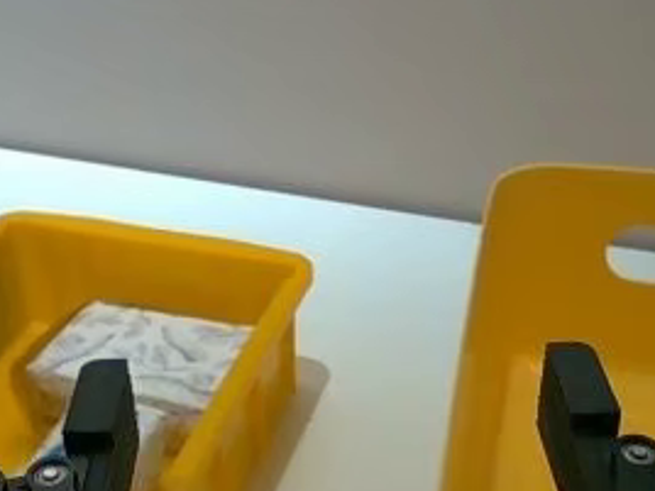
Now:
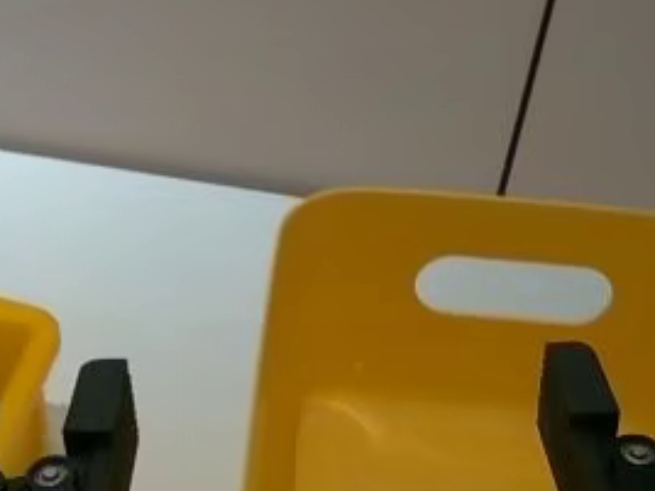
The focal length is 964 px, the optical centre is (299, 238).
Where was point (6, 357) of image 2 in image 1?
[267, 293]
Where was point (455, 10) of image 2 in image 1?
[642, 53]
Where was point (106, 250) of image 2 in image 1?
[341, 255]
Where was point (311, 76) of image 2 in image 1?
[517, 116]
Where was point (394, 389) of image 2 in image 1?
hidden
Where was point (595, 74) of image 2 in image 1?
out of view
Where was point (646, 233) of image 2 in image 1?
out of view
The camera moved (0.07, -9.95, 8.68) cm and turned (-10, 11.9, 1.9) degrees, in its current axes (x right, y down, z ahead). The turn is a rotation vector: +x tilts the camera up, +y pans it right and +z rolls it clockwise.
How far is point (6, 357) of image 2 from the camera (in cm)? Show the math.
Match in image 1: (267, 293)
Lens distortion: small
With the camera's turn undone = (267, 293) rotated by (10, -11.9, -1.9) degrees = (60, 127)
Disparity in y = 127 - 357 = -230 px
Pixels from centre = 127 - 238 = -111 px
Depth = (focal length × move down - pixels from centre × move ahead) / disparity = (964 × (-9.95) - (-111) × 8.68) / (-230) = (-9591.8 - (-963.48)) / (-230) = -8628.32 / (-230) = 37.5 cm
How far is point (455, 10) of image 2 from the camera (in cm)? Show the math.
Match in image 1: (642, 53)
Lens distortion: small
With the camera's turn undone = (642, 53) rotated by (10, -11.9, -1.9) degrees = (431, -124)
Disparity in y = -124 - 10 = -134 px
Pixels from centre = -124 - 238 = -362 px
Depth = (focal length × move down - pixels from centre × move ahead) / disparity = (964 × (-9.95) - (-362) × 8.68) / (-134) = (-9591.8 - (-3142.16)) / (-134) = -6449.64 / (-134) = 48.1 cm
